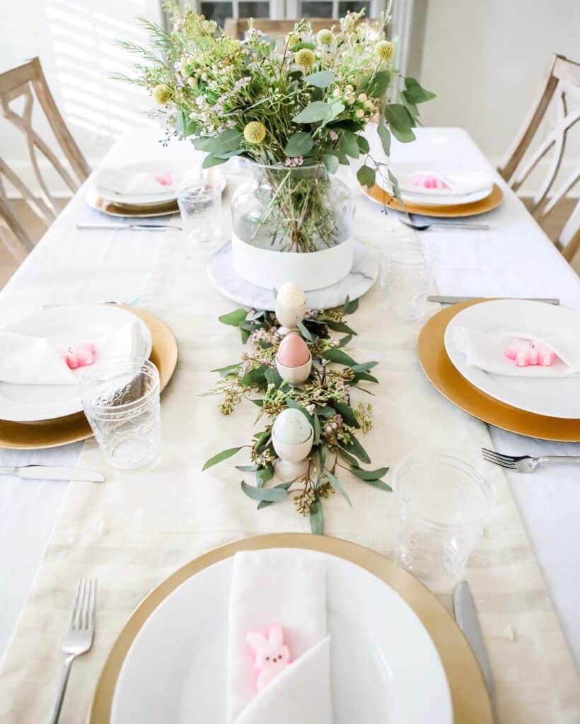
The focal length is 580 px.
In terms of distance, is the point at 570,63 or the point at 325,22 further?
the point at 325,22

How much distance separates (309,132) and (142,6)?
248 centimetres

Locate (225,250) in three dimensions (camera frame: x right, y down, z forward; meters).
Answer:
(-0.13, -0.22, 1.14)

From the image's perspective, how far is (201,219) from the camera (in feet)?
3.96

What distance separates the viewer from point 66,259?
45.4 inches

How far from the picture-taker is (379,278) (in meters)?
1.08

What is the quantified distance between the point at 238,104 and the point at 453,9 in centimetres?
245

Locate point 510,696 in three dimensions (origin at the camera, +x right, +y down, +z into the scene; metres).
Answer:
(0.19, 0.29, 0.50)

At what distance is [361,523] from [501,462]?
0.68 ft

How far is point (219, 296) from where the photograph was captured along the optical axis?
1054 millimetres

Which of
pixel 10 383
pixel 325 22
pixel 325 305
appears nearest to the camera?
pixel 10 383

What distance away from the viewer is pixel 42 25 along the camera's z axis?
9.39ft

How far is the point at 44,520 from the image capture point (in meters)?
0.66

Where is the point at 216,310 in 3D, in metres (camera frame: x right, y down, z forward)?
(-0.13, -0.09, 1.02)

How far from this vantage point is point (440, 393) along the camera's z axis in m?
0.83

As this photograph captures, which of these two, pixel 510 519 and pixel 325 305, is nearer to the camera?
pixel 510 519

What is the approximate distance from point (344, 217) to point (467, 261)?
11.8 inches

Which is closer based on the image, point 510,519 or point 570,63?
point 510,519

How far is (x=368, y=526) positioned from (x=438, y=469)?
10cm

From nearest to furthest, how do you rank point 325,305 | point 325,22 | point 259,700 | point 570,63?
1. point 259,700
2. point 325,305
3. point 570,63
4. point 325,22

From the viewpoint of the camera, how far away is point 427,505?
67 centimetres

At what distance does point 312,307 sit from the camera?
3.20ft

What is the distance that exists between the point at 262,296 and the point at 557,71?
127 cm
